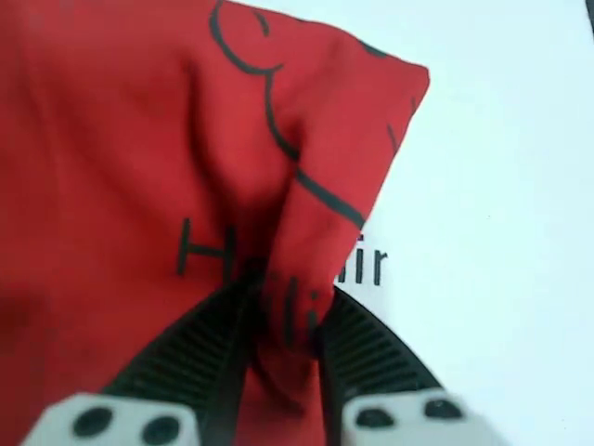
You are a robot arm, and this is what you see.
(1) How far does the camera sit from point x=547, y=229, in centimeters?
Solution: The depth is 26.3 centimeters.
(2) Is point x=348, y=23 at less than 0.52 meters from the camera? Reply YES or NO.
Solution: YES
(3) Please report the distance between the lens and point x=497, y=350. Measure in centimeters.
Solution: About 24.5 centimeters from the camera.
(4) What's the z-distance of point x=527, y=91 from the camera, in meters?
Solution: It's 0.265 meters away.
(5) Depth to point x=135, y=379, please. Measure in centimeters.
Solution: 8.4 centimeters, roughly.
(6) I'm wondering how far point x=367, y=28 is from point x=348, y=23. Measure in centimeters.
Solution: Around 1.1 centimeters.
